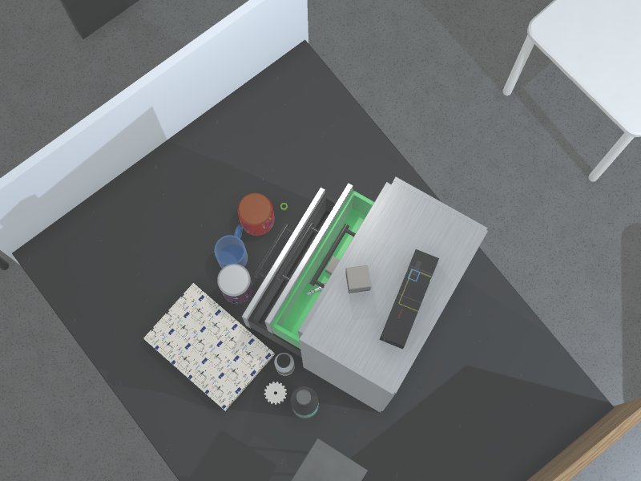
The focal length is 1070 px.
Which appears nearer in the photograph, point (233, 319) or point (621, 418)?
point (621, 418)

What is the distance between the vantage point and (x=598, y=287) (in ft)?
10.562

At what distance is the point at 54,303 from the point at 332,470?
76.2 cm

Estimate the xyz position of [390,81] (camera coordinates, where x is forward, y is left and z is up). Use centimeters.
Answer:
(337.3, -22.2, 50.3)

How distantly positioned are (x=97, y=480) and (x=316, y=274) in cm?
133.4

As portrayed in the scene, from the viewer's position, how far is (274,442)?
2.408 metres

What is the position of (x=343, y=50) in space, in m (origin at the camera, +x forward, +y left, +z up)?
(3.397, -0.073, 0.604)

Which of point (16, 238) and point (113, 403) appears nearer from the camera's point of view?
point (16, 238)

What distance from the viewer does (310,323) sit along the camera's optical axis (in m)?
2.007

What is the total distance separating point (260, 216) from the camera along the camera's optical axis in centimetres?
242.5

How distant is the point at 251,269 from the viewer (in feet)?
8.200

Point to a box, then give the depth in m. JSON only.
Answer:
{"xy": [409, 299], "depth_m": 1.977}

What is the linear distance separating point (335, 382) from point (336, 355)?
38.8 cm

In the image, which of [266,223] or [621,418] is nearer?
[621,418]

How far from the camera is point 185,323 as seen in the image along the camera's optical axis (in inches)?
96.24

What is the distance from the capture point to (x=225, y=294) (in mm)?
2386

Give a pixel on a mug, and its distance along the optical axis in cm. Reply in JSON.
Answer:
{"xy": [231, 249], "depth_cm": 250.6}

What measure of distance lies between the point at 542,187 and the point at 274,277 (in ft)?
4.055

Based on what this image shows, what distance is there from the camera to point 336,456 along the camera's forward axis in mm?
2269
